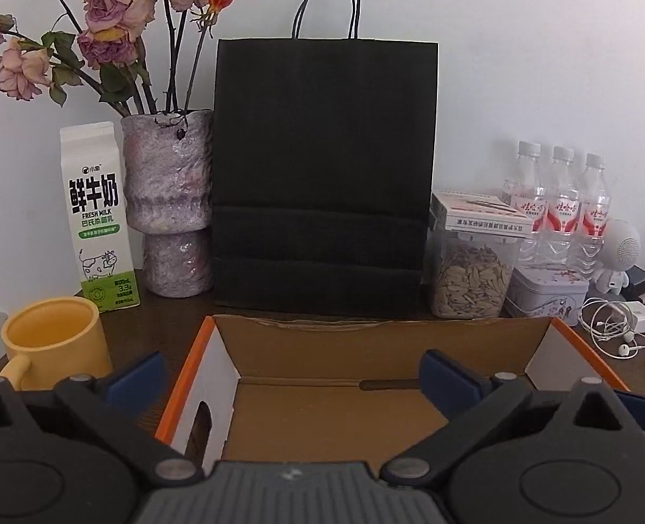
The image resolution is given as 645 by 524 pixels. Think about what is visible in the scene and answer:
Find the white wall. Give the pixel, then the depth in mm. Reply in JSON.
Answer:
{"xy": [535, 7], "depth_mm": 437}

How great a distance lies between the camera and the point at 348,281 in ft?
1.561

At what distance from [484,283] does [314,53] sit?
0.336 metres

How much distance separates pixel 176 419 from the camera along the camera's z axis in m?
0.213

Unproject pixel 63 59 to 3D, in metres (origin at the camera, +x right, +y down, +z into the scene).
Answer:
(-0.323, -0.257, 0.375)

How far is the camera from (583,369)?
0.283m

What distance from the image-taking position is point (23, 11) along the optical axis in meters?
0.445

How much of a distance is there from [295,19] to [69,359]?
1.567 feet

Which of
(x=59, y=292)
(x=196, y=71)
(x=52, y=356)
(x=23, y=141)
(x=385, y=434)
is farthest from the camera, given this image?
(x=59, y=292)

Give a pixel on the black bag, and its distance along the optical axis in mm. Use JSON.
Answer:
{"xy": [322, 166], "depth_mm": 435}

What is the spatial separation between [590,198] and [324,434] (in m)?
0.502

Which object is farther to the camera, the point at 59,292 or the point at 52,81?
the point at 59,292

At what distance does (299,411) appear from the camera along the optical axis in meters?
0.320

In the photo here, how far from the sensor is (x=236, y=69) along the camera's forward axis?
1.327 ft

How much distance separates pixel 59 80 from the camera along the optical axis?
0.350 meters

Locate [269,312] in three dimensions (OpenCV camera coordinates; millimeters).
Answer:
(-67, 64, 495)

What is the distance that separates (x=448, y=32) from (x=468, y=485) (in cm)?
56.2

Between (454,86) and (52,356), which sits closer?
(52,356)

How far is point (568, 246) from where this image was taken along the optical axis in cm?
51.2
